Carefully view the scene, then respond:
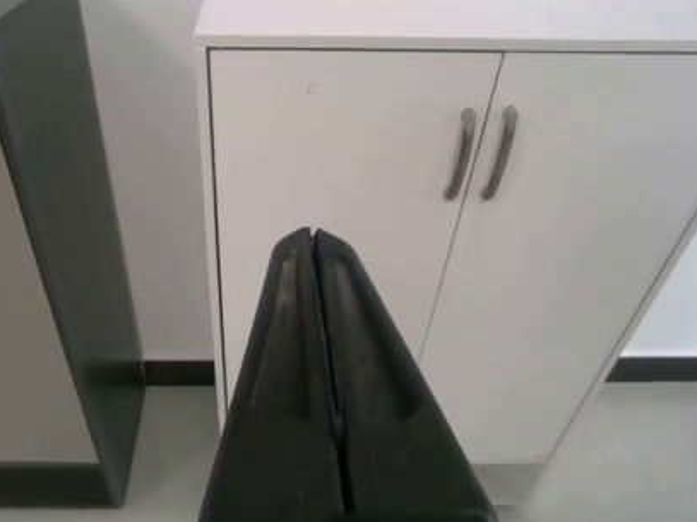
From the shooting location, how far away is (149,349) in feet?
3.215

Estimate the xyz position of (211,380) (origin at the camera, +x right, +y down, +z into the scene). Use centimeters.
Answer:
(-25.6, 22.2, 102.7)

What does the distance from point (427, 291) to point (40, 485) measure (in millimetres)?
642

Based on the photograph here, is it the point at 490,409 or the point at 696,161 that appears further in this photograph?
the point at 490,409

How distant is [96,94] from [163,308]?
1.229ft

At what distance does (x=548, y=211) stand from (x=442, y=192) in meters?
0.107

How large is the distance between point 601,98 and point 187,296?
25.87 inches

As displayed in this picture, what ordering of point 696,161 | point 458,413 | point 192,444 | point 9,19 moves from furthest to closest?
1. point 192,444
2. point 458,413
3. point 696,161
4. point 9,19

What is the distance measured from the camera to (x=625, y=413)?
1.106 meters

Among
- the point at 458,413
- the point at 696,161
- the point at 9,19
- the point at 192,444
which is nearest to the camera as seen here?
the point at 9,19

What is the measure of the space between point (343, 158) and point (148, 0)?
1.122 feet

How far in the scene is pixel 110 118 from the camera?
720 millimetres

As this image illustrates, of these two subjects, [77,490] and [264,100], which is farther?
[77,490]

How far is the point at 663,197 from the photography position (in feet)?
1.902

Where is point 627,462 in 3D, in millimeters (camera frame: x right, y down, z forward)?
(466, 344, 1036)

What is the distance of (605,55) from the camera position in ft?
1.596

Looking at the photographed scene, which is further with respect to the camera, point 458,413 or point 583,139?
point 458,413

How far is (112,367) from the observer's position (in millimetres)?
773

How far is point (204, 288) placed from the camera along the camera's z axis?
908 millimetres

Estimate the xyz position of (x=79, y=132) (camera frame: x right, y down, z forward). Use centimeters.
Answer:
(-31.3, -15.0, 62.7)

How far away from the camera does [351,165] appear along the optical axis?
0.515 meters

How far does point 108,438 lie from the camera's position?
760mm

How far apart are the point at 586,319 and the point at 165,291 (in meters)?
0.608
